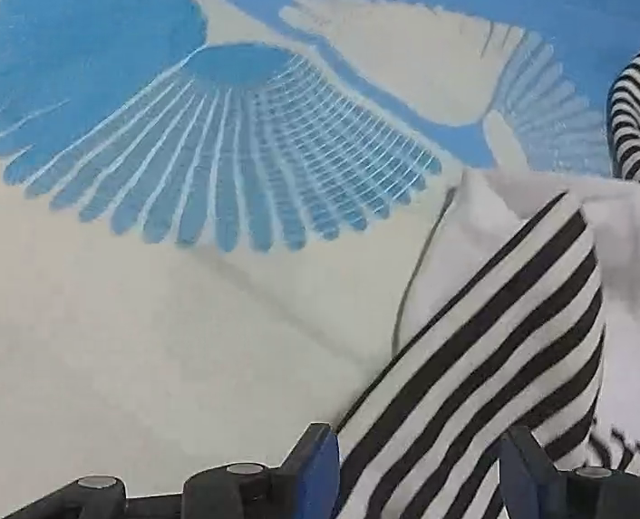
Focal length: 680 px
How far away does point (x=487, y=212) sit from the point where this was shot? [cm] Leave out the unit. 33
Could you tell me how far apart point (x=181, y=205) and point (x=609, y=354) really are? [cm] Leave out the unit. 21
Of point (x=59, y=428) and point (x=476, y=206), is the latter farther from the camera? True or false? True
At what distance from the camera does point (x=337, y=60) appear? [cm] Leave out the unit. 37
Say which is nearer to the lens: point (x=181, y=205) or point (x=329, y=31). point (x=181, y=205)
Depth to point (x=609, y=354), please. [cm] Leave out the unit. 31
